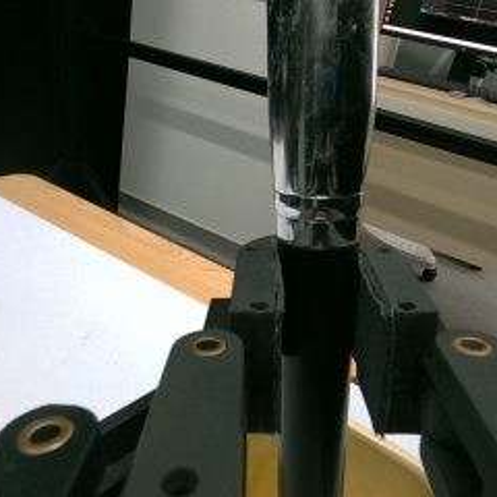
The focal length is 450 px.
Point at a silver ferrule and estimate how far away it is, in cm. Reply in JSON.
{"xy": [322, 30], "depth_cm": 7.3}
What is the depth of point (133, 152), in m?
1.810
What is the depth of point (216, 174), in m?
1.636
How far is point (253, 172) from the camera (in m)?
1.552
